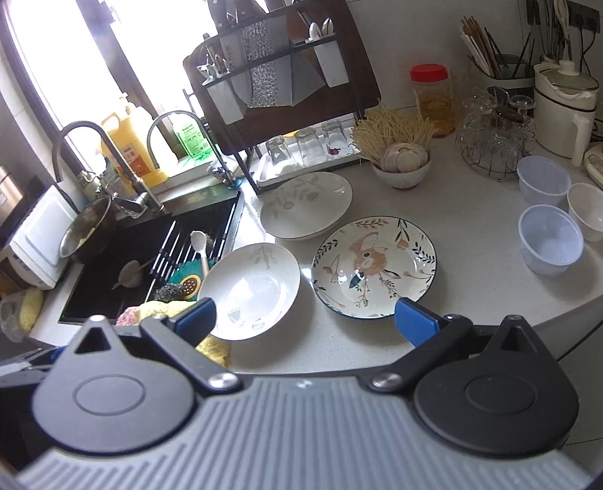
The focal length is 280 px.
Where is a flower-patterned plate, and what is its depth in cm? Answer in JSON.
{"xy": [375, 261], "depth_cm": 41.7}
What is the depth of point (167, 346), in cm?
6.6
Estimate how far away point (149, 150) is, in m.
0.574
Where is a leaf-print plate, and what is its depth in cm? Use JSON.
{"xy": [308, 203], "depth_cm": 57.6}
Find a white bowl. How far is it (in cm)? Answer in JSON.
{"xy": [539, 225], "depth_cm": 33.2}
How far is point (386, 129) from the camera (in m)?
0.485
